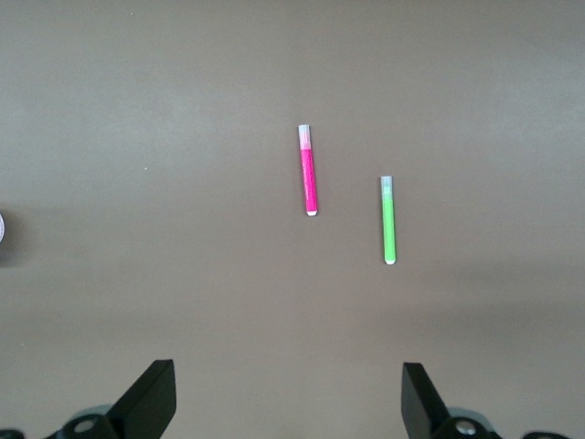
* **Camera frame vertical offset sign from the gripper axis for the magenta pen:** Up.
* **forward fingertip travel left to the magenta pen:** 427mm.
